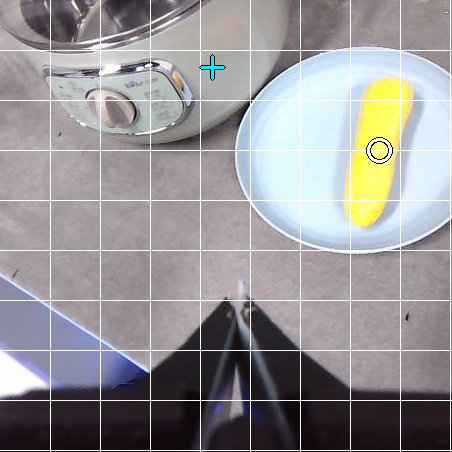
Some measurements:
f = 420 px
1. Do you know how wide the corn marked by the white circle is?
It's about 0.034 m across.
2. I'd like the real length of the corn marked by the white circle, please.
around 0.130 m
